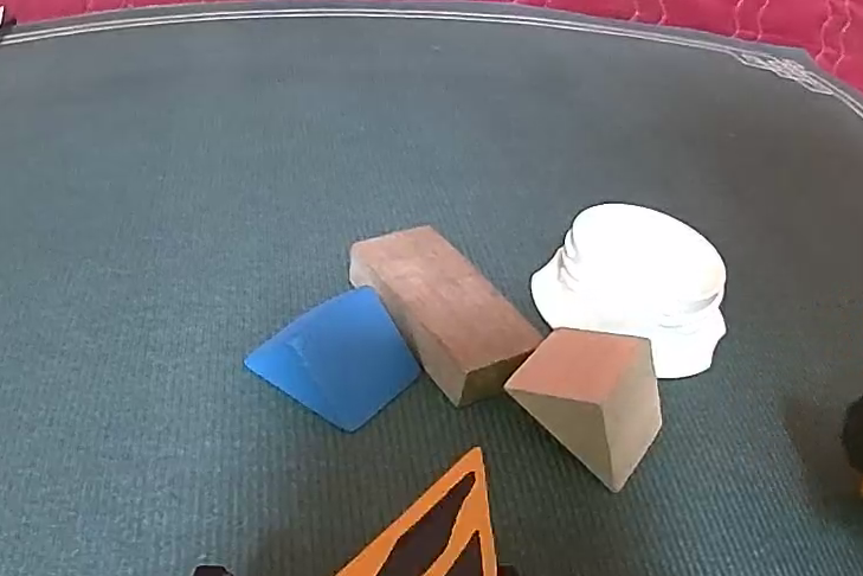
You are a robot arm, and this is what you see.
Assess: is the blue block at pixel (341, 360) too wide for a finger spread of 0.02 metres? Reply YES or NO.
YES
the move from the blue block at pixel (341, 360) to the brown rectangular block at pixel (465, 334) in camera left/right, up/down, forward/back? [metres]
right: 0.032 metres, up: 0.007 metres and forward: 0.008 metres
